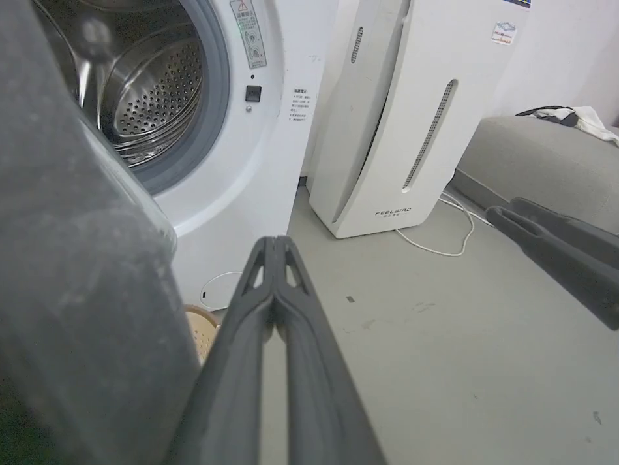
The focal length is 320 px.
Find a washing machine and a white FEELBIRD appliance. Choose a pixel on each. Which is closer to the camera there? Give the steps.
Washing machine: pixel (258, 182), depth ~ 51.8 cm
White FEELBIRD appliance: pixel (408, 118), depth ~ 76.7 cm
Comparison: 51.8 < 76.7
Closer to the camera: washing machine
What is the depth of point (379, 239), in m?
1.034
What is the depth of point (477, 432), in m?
0.588
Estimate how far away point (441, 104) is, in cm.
79.7
